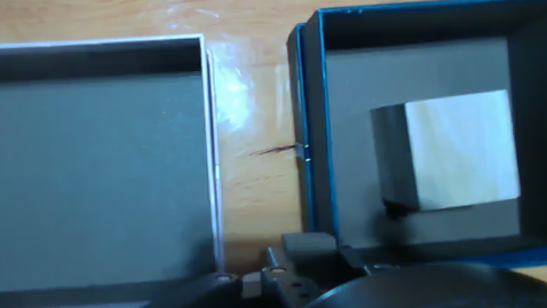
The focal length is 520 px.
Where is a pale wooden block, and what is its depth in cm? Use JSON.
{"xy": [456, 128], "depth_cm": 28.6}
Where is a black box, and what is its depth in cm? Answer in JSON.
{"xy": [381, 55], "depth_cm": 35.1}
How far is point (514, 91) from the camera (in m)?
0.347
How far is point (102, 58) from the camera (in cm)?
30.7
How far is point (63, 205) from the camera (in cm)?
34.1
